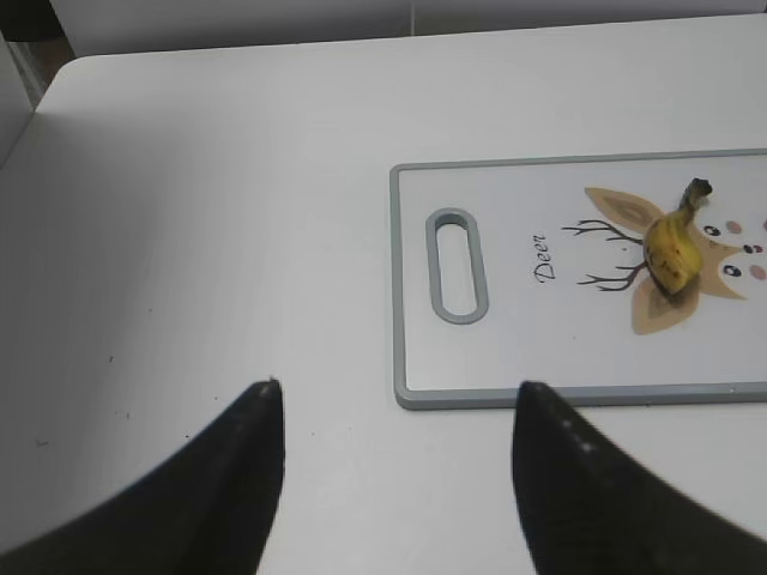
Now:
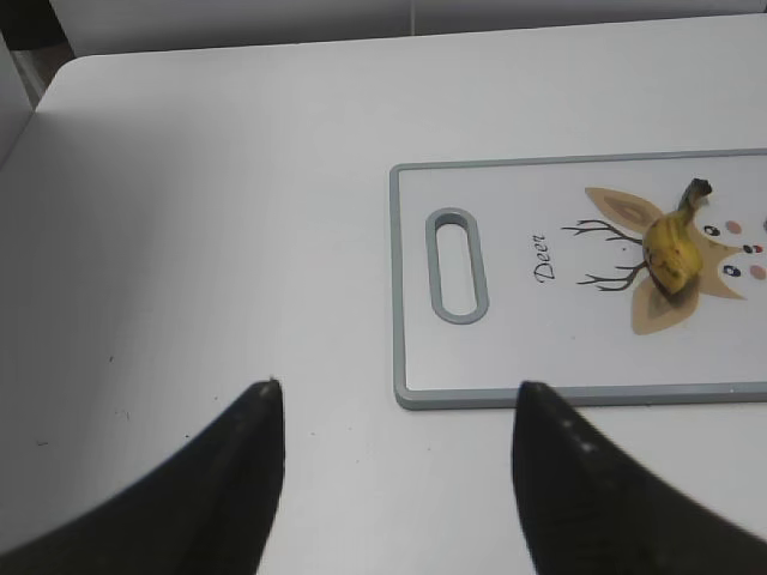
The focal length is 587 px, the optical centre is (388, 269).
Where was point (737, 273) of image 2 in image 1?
[738, 273]
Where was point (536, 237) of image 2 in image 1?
[536, 237]
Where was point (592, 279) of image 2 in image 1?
[592, 279]
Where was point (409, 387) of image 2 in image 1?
[409, 387]
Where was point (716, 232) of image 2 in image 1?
[716, 232]
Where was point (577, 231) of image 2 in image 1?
[577, 231]
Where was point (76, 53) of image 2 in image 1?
[76, 53]
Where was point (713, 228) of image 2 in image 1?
[714, 228]
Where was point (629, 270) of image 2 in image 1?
[630, 270]
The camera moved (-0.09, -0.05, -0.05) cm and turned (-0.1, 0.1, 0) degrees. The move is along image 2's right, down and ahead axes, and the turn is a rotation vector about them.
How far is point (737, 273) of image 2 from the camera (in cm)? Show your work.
Same point in image 1: (738, 273)
Lens distortion: small
Without the rotation = (738, 273) rotated by (0.1, -0.1, 0) degrees = (737, 272)
Parallax in y = 272 - 273 = -1 px, too small to triangulate
Estimated depth ~ 42.4 cm
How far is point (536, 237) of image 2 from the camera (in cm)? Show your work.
Same point in image 1: (536, 237)
Lens distortion: small
Without the rotation = (536, 237) rotated by (0.1, -0.1, 0) degrees = (535, 236)
Parallax in x = 535 - 536 = -1 px, too small to triangulate
Estimated depth ~ 45.4 cm
